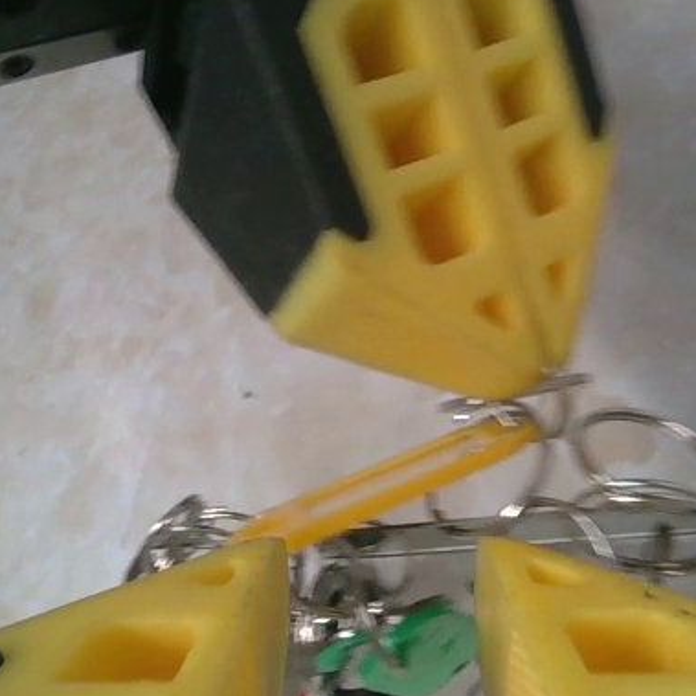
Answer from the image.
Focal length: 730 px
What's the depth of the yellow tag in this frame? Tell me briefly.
Depth: 11.9 centimetres.
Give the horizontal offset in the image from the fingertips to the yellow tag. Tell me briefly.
Estimate: 1.7 centimetres right.
